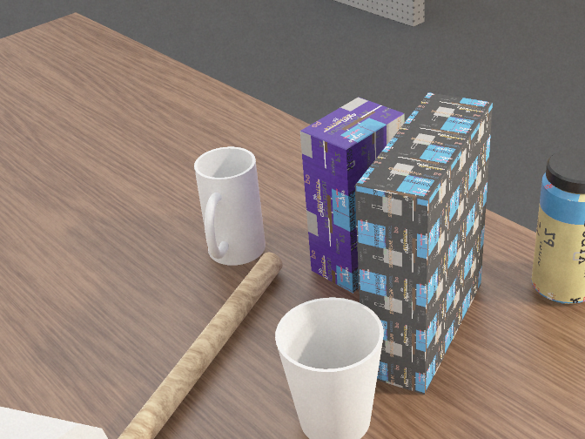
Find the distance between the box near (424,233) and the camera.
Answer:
Roughly 672 mm
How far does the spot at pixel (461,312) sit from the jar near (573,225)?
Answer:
Roughly 134 mm
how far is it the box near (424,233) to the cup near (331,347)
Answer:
Roughly 148 mm
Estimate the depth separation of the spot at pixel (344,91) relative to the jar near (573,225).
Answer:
Roughly 1994 mm
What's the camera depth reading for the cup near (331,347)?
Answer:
Roughly 755 mm
